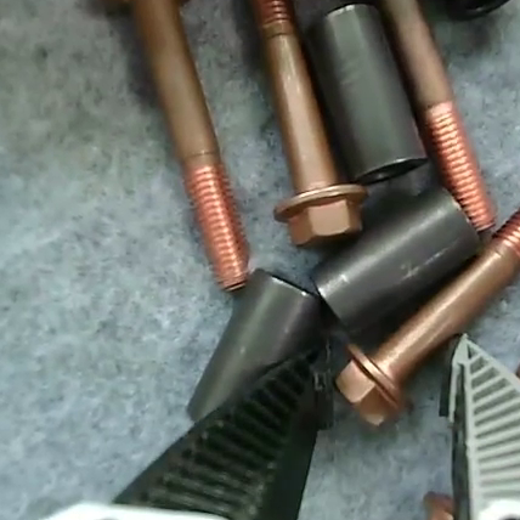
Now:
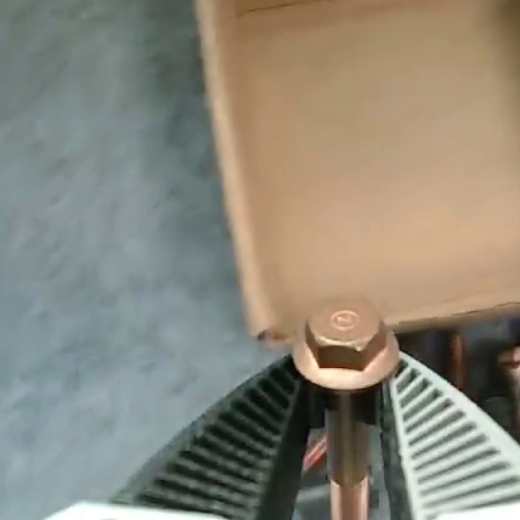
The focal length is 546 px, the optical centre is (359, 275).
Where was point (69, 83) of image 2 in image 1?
out of view
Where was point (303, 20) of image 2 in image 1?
out of view
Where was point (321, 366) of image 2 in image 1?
moved
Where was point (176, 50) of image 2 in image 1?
out of view
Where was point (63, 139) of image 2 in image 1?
out of view
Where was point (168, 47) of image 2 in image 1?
out of view
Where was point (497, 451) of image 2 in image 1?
on the gripper
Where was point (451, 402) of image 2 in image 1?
on the gripper
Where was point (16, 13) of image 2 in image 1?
out of view
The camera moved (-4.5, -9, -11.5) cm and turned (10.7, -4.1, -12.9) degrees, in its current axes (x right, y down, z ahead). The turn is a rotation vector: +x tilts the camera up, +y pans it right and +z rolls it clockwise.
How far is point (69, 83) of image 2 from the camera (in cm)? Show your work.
Same point in image 1: out of view, so can't triangulate
Depth by eye ≈ 28.1 cm
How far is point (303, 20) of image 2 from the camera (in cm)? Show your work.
Same point in image 1: out of view, so can't triangulate
Depth by eye ≈ 28.5 cm
